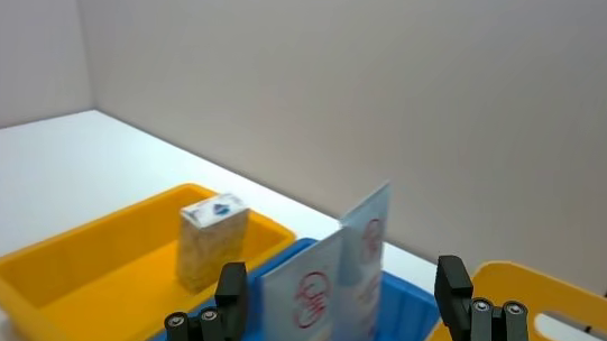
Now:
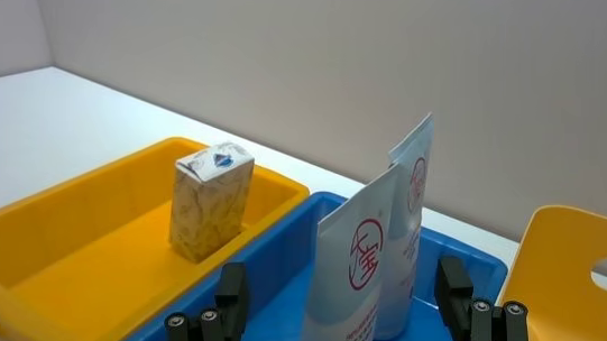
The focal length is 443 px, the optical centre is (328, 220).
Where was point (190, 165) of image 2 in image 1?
[193, 213]
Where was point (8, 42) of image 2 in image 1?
[56, 88]
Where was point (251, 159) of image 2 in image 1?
[246, 209]
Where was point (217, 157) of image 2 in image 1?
[216, 206]
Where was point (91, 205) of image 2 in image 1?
[111, 241]
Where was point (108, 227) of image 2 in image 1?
[124, 259]
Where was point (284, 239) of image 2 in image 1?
hidden
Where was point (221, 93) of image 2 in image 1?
[234, 141]
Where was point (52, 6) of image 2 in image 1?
[95, 58]
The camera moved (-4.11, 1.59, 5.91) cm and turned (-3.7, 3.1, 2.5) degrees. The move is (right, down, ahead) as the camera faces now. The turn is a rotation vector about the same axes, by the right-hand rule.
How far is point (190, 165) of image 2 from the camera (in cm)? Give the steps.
Match in image 1: (193, 213)
Lens distortion: small
Without the rotation = (193, 213) rotated by (3.7, -3.1, -2.5) degrees = (165, 190)
Disparity in x = 165 - 190 = -25 px
Pixels from centre = 165 - 328 = -163 px
Depth = (focal length · move right - pixels from centre · move ahead) / disparity = (443 · (-4.11) - (-163) · 5.91) / (-25) = (-1820.73 - (-963.33)) / (-25) = -857.4 / (-25) = 34.3 cm
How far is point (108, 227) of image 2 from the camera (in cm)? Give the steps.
Match in image 1: (124, 259)
Lens distortion: small
Without the rotation = (124, 259) rotated by (3.7, -3.1, -2.5) degrees = (96, 241)
Disparity in y = 241 - 227 = 14 px
Pixels from centre = 241 - 220 = 21 px
Depth = (focal length · move down - pixels from centre · move ahead) / disparity = (443 · 1.59 - 21 · 5.91) / 14 = (704.37 - 124.11) / 14 = 580.26 / 14 = 41.4 cm
